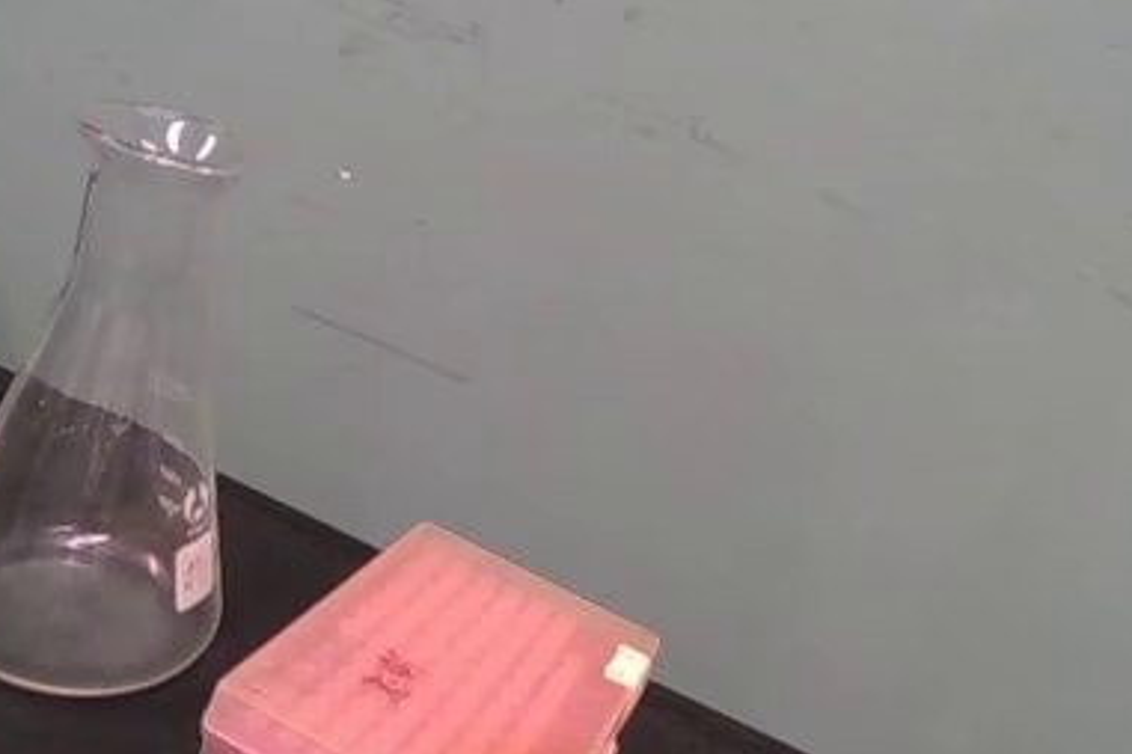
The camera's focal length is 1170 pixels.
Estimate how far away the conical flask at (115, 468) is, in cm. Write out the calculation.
True span: about 15.3 cm
Edge pixels: (36, 691), (230, 146)
Span in the image = sqrt((230 - 36)^2 + (691 - 146)^2) = 578 px
Depth = focal length * true span / span in the image = 1170 * 15.3 / 578 = 31.0 cm
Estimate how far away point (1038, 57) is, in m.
0.533
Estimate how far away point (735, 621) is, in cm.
67.5
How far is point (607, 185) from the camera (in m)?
0.619
